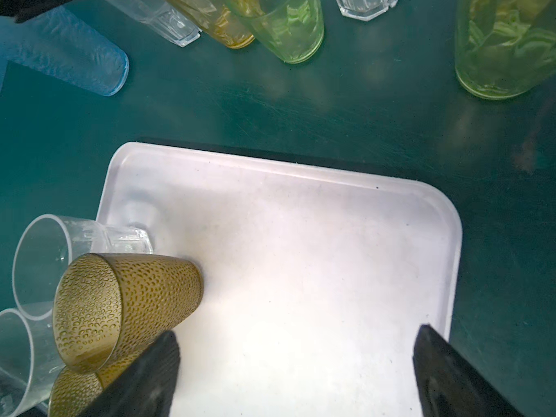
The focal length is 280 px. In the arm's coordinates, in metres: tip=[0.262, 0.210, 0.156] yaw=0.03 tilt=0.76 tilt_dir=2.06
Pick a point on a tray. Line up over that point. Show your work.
Tray: pixel (324, 252)
Where the gripper would land: (353, 286)
Offset right in the picture ≈ -0.023 m
Offset up in the picture ≈ 0.026 m
Picture right, in the arm's axes = (cos(yaw), sin(yaw)) = (cos(0.03), sin(0.03)) = (1.000, 0.030)
Picture up, in the arm's axes = (-sin(yaw), cos(yaw)) = (-0.030, 1.000)
Move = offset right * picture right + offset up * picture up = -0.023 * (1.000, 0.030) + 0.026 * (-0.030, 1.000) = (-0.024, 0.025) m
Target = tip + move = (0.262, 0.210) + (-0.024, 0.025) = (0.238, 0.235) m
Length of the move = sqrt((-0.024)^2 + 0.025^2) = 0.035 m
Lined up to begin with (within 0.02 m)? 0.035 >= 0.02, so no
